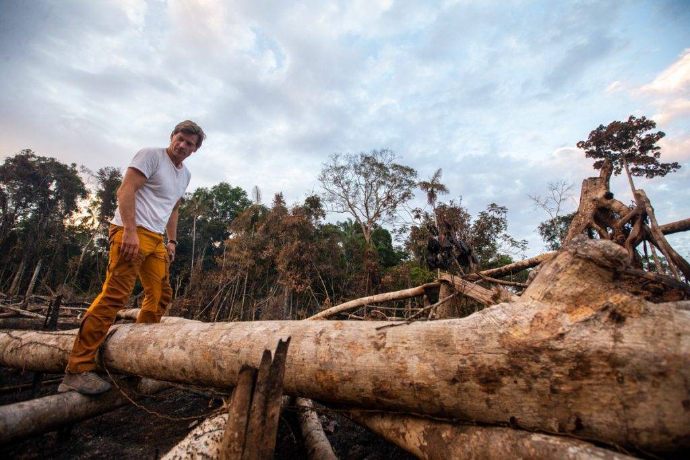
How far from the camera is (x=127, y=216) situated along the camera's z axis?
2.07m

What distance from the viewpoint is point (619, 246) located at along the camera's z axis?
118cm

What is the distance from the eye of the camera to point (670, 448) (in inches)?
35.6

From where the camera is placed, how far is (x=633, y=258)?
3.44 metres

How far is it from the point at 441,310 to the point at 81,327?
10.4 ft

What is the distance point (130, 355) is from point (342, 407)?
1633mm

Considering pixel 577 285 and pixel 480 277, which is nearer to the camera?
pixel 577 285

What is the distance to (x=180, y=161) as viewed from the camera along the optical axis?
2.63 meters

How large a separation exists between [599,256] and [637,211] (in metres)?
3.05

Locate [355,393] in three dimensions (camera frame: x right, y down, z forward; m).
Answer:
(0.05, 0.79, 1.39)

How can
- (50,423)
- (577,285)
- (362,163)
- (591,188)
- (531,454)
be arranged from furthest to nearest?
(362,163) → (591,188) → (50,423) → (577,285) → (531,454)

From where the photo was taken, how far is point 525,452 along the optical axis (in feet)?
3.27

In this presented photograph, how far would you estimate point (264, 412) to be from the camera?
106cm

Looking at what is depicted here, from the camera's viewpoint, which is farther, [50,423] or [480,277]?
[480,277]

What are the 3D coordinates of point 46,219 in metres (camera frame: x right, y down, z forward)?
(-18.95, -0.69, 18.23)

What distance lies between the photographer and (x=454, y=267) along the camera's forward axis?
3.15 m

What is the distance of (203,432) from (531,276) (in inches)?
79.8

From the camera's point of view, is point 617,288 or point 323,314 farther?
point 323,314

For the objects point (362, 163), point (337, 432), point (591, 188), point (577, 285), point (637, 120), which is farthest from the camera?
point (362, 163)

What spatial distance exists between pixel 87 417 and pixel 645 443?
3.06 metres

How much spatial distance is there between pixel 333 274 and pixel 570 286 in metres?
12.9

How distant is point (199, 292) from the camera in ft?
44.6

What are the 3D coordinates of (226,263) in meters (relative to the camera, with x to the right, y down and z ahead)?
(-6.03, 1.71, 14.55)
